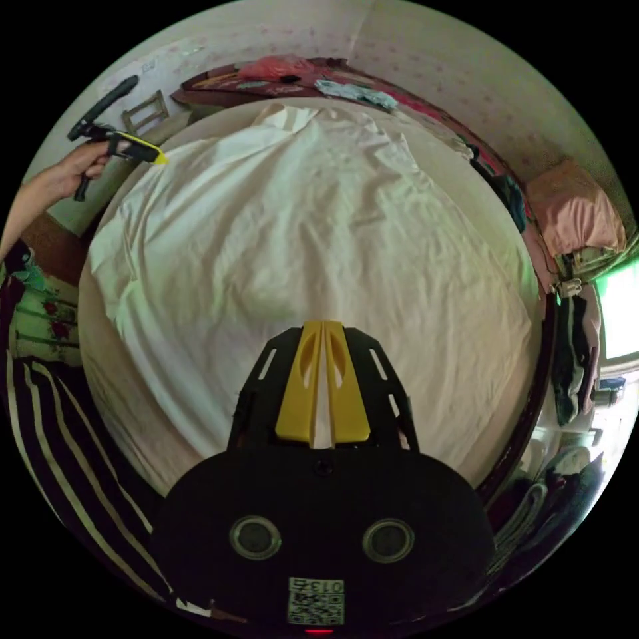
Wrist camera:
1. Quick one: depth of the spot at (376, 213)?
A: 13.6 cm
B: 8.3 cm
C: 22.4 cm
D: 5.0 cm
C
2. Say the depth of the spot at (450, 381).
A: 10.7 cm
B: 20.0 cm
B
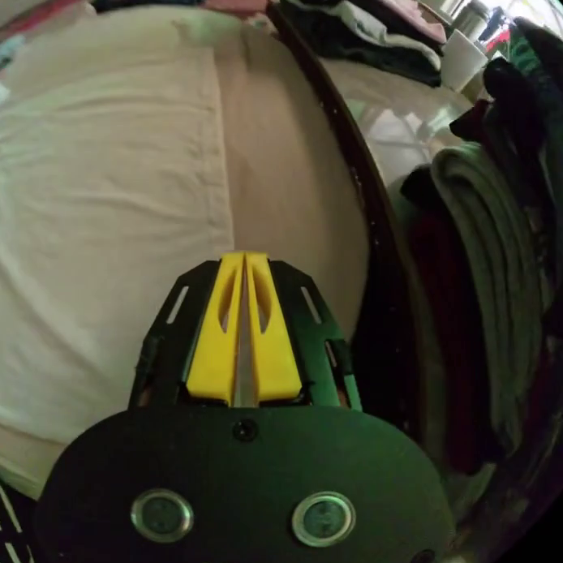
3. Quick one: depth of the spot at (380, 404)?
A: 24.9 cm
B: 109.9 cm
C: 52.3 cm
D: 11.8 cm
A
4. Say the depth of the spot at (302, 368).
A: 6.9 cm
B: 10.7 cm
A
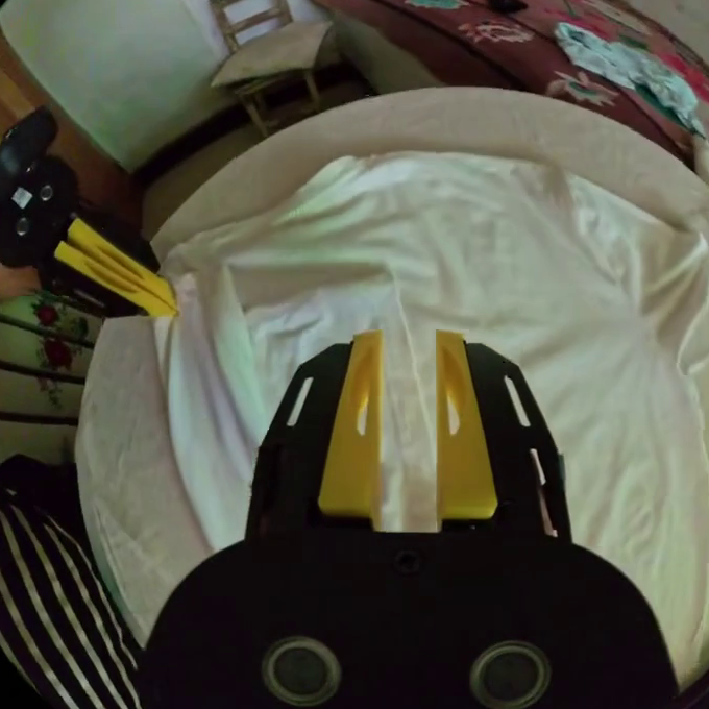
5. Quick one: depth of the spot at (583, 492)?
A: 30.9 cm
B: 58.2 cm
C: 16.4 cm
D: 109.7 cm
C
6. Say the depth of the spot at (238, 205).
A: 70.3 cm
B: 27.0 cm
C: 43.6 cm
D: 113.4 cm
B
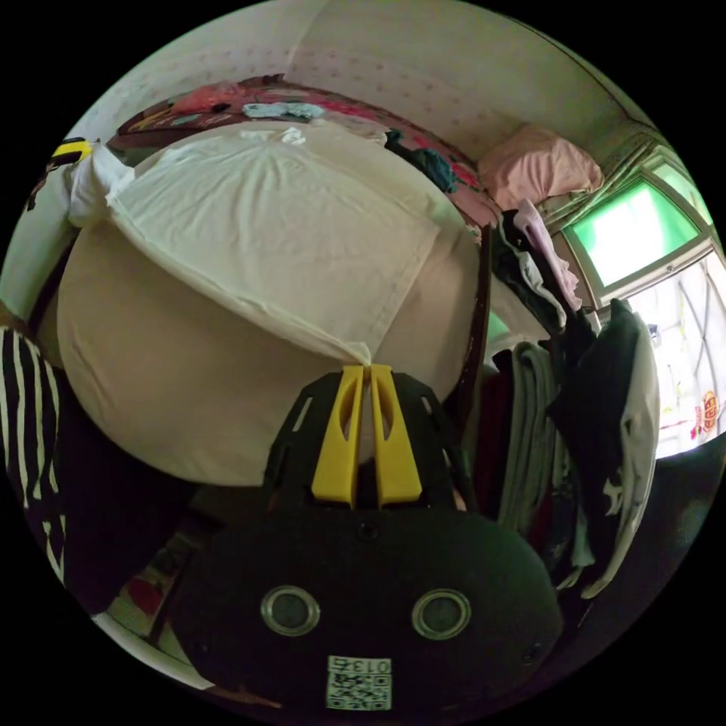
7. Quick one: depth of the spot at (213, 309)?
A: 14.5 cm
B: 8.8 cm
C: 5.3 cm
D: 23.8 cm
D
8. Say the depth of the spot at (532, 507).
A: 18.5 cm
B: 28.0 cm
A
